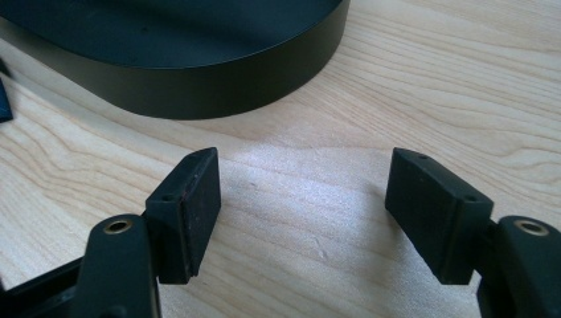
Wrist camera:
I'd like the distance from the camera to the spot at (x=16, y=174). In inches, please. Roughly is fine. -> 4
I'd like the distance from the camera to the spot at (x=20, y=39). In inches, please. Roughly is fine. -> 5
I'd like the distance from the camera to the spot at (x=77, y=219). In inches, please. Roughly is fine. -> 4
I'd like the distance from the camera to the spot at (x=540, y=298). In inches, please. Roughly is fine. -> 2
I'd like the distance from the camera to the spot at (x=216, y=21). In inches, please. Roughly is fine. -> 6
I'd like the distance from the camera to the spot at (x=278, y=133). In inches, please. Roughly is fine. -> 5
